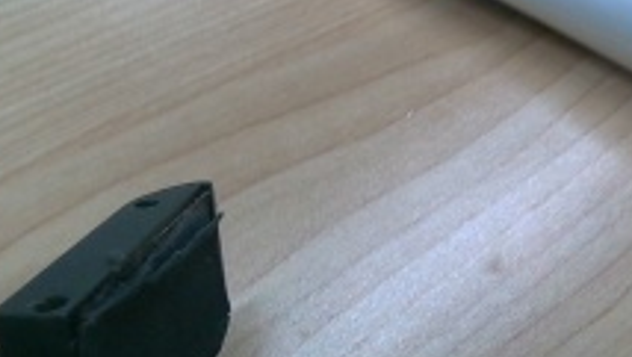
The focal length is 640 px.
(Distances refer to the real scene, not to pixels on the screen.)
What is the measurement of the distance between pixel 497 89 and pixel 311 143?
0.145 ft

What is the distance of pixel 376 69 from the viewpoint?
0.15m

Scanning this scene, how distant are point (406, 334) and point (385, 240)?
20mm

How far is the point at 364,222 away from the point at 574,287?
44 mm

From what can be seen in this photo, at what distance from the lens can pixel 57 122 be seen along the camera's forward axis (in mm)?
143

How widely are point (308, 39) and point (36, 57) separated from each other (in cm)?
5.7

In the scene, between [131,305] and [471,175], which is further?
[471,175]

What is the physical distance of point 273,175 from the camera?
0.442ft

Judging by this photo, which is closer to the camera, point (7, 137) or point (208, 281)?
point (208, 281)

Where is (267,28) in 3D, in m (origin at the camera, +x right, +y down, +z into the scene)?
(-0.010, -0.034, 0.155)

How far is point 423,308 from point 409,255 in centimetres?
1.1

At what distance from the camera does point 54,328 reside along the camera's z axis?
0.222ft

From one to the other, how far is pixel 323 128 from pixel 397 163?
0.02 meters

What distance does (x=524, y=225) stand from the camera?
0.13m

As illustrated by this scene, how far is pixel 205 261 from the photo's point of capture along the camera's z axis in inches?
3.65

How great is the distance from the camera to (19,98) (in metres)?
0.15

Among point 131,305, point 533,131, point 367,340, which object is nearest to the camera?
point 131,305

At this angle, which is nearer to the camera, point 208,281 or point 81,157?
point 208,281

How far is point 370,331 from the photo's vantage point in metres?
0.12

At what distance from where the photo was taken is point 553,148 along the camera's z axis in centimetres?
13.5

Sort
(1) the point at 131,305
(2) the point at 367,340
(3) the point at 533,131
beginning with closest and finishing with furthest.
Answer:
1. (1) the point at 131,305
2. (2) the point at 367,340
3. (3) the point at 533,131

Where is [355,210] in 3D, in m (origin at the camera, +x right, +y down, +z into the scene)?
(0.008, 0.007, 0.130)

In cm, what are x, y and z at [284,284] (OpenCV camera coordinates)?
(-0.5, 2.0, 12.2)
